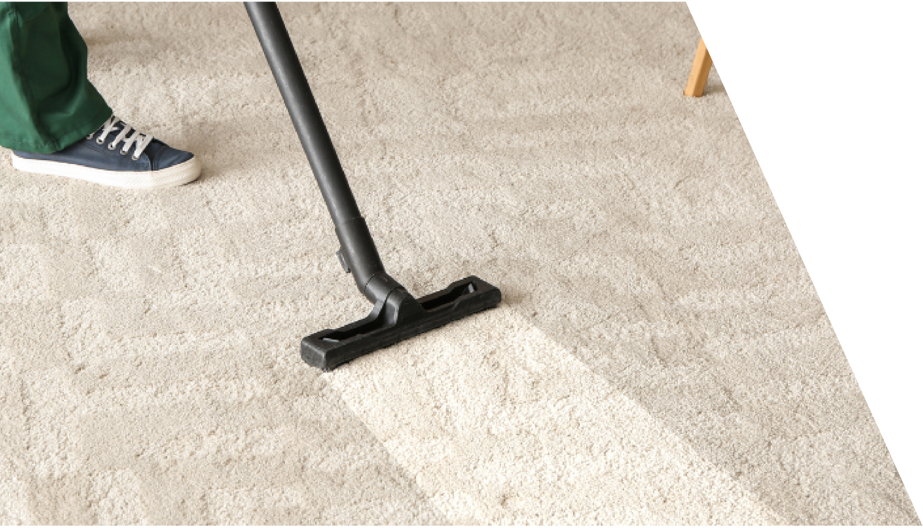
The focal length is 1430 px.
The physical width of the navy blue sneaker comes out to 0.3 feet.
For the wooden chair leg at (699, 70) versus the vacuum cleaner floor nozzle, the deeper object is the wooden chair leg.
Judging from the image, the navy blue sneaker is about 0.9 feet long.
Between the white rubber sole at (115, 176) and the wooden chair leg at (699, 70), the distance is 3.2 feet.
